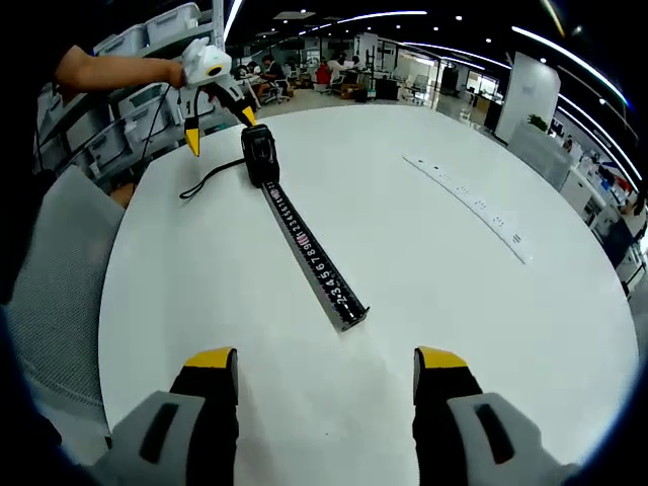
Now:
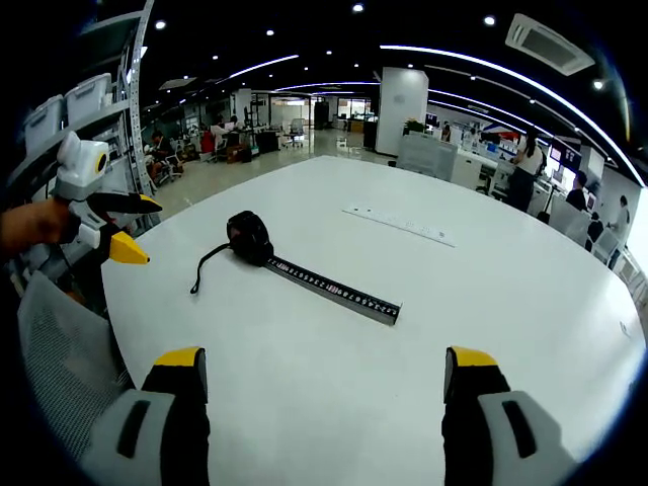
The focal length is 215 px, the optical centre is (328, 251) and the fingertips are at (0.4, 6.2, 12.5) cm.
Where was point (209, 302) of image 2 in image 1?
[192, 210]
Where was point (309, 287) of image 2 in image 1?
[282, 225]
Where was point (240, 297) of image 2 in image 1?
[217, 213]
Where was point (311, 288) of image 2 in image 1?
[283, 228]
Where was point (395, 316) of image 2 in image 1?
[353, 321]
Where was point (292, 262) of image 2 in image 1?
[285, 193]
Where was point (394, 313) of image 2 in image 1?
[352, 316]
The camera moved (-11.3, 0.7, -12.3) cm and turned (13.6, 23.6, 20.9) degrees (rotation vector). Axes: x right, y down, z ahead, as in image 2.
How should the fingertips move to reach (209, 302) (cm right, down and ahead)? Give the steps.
In image 1: (192, 210)
Lens distortion: too large to triangulate
Estimated depth: about 29.3 cm
Right of the camera: about -18.8 cm
Down from the camera: about 8.1 cm
Offset = (right, down, depth) - fingertips = (-18.8, 8.1, 29.3) - (0.4, 6.2, 12.5) = (-19.2, 1.9, 16.8) cm
Would the fingertips close on that exact spot? no
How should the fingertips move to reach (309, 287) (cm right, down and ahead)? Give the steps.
In image 1: (282, 225)
Lens distortion: small
With the camera's turn undone = (282, 225) rotated by (-13.6, -23.6, -20.9) degrees = (176, 317)
Shift in x = 176 - 309 = -133 px
Pixels from centre = 176 - 328 = -152 px
Depth = (focal length * move right - pixels from centre * move ahead) / shift = (215 * (-11.3) - (-152) * (-12.3)) / (-133) = (-2429.5 - 1869.6) / (-133) = -4299.1 / (-133) = 32.3 cm
Right of the camera = (x - centre x) * depth / focal length = (309 - 328) * 32.3 / 215 = -2.9 cm
Down from the camera = (y - centre y) * depth / focal length = (287 - 251) * 32.3 / 215 = 5.4 cm
Offset = (right, down, depth) - fingertips = (-2.9, 5.4, 32.3) - (0.4, 6.2, 12.5) = (-3.3, -0.8, 19.8) cm
Would the fingertips close on that exact spot? no
